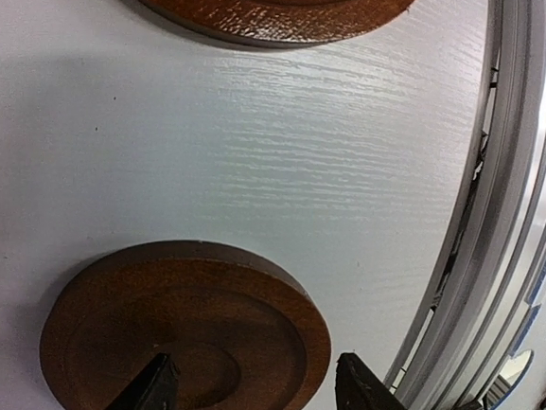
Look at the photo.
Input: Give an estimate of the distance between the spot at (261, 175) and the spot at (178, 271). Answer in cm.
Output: 3.6 centimeters
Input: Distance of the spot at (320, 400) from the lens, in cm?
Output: 14.1 centimeters
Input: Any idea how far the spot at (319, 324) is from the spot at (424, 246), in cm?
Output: 5.6 centimeters
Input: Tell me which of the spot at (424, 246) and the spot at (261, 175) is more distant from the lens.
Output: The spot at (424, 246)
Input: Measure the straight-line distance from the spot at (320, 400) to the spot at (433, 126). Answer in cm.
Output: 13.6 centimeters
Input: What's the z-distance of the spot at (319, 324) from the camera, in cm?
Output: 10.6 centimeters
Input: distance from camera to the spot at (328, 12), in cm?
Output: 7.4 centimeters
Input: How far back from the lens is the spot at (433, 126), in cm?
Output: 10.5 centimeters
